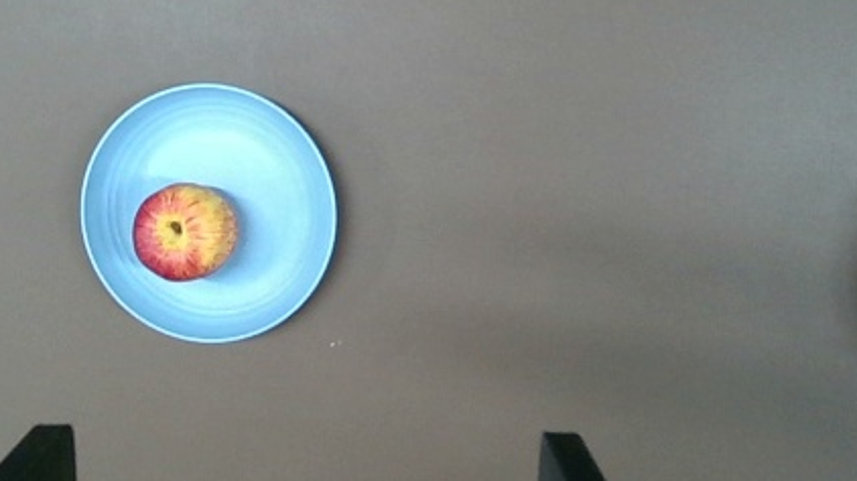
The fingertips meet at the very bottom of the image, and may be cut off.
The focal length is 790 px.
the apple left-right relation to gripper: Left.
forward gripper travel left to the apple: 0.395 m.
